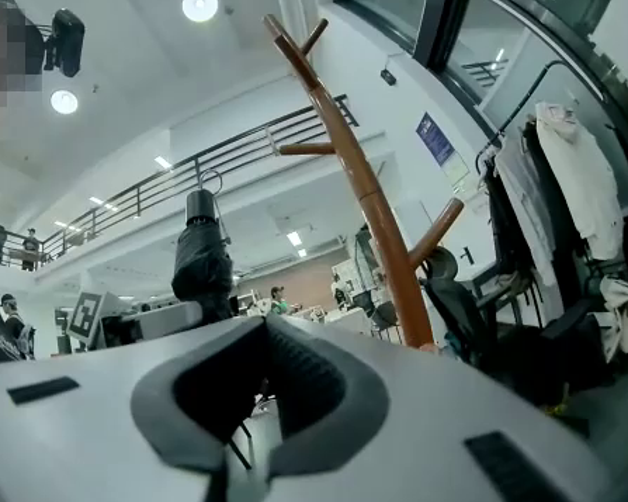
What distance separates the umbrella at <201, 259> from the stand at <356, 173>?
~20.3 centimeters
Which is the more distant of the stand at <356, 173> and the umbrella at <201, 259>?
The farther one is the stand.
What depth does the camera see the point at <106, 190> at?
Its depth is about 361.7 centimeters.
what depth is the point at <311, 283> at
Roughly 564.6 centimeters.
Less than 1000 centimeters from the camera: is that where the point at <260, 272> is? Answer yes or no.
Yes.
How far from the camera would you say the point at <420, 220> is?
About 239.1 centimeters from the camera.
